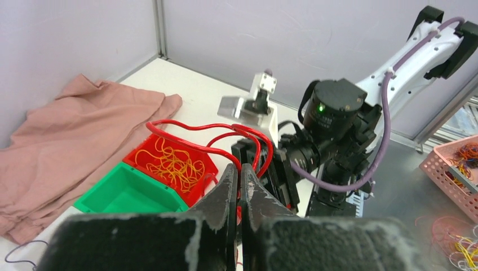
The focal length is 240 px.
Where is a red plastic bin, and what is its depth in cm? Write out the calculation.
Pixel: (138, 162)
Endpoints: (142, 142), (207, 186)
Size in the image = sqrt((207 - 142)^2 + (186 - 142)^2) = 78 px
Actual size ≈ 18.1 cm
Distance = focal length * actual size / size in the image = 240 * 18.1 / 78 = 55.7 cm
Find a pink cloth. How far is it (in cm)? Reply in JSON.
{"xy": [78, 134], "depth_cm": 62.8}
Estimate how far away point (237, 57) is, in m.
0.90
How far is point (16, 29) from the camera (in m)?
0.53
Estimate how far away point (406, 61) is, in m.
0.37
